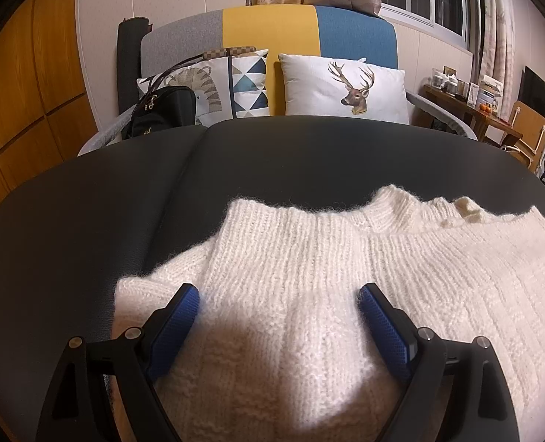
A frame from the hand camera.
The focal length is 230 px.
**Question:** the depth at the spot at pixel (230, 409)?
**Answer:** 71 mm

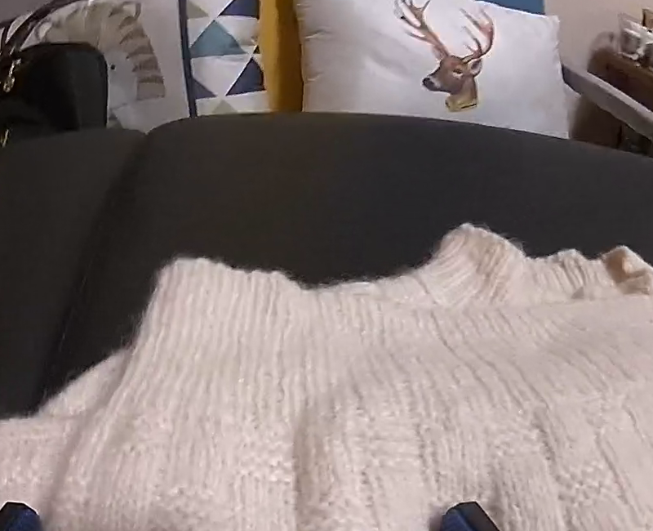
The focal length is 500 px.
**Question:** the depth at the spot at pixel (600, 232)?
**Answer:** 306 mm

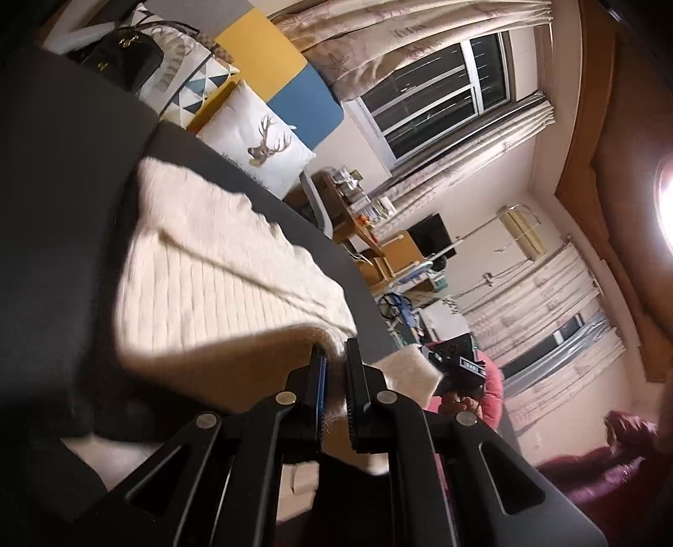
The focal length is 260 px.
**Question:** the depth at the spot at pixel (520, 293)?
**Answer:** 2595 mm

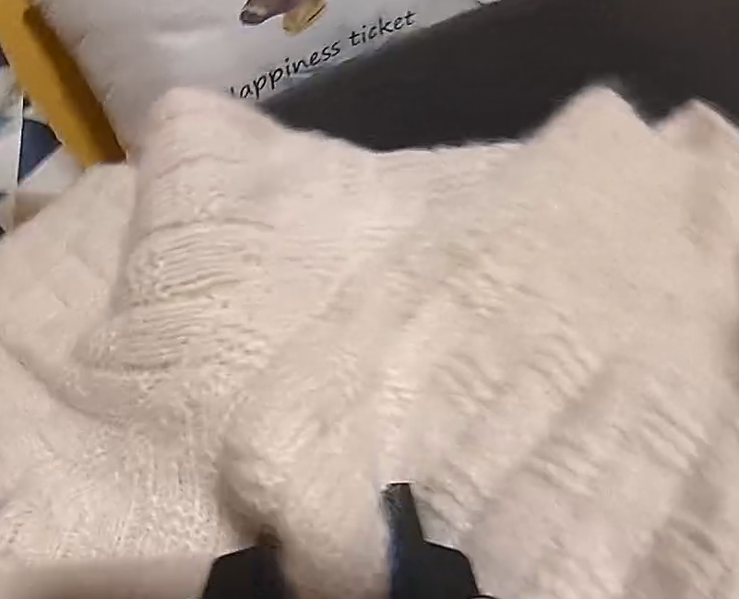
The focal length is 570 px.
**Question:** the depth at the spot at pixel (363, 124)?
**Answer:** 231 mm

